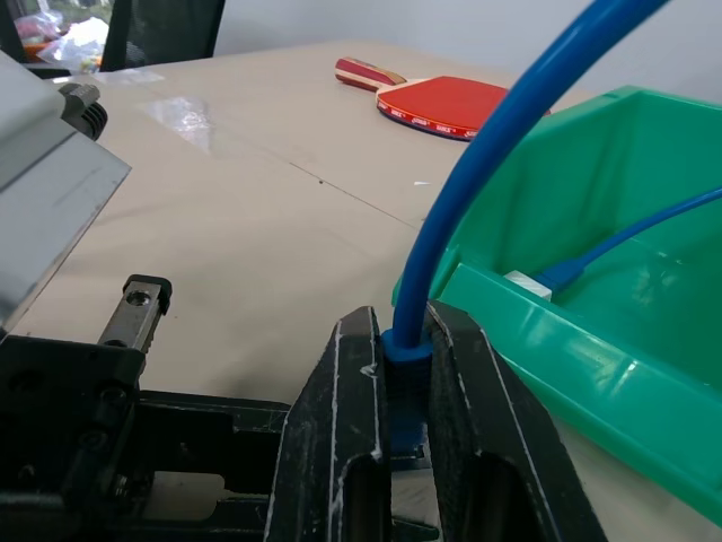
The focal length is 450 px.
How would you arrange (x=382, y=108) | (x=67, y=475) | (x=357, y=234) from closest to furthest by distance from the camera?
(x=67, y=475)
(x=357, y=234)
(x=382, y=108)

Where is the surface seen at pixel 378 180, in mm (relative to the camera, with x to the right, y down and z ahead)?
(17, -67, 326)

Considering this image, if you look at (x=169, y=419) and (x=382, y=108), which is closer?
(x=169, y=419)

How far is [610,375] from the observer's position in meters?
0.114

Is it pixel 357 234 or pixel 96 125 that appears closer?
pixel 96 125

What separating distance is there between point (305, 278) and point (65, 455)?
0.473ft

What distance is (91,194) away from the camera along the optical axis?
0.094 meters

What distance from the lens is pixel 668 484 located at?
0.337 feet

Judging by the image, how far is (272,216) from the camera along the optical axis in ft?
0.905

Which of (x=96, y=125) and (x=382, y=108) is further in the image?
(x=382, y=108)

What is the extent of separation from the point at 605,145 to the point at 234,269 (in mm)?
198

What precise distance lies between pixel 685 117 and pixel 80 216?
26.8 cm

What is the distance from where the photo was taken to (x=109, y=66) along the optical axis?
916mm

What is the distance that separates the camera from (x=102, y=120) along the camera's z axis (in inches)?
5.43

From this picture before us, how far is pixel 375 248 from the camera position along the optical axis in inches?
9.84

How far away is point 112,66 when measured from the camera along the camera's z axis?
0.916 m

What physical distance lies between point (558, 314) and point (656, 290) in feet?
0.462

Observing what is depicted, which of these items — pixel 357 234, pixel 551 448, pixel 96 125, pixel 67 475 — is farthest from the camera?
pixel 357 234

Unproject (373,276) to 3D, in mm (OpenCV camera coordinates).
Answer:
(9, 2, 228)

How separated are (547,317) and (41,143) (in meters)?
0.127

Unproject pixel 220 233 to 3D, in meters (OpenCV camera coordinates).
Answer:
(-0.077, -0.022, 0.255)

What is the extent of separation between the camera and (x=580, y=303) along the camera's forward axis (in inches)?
8.50
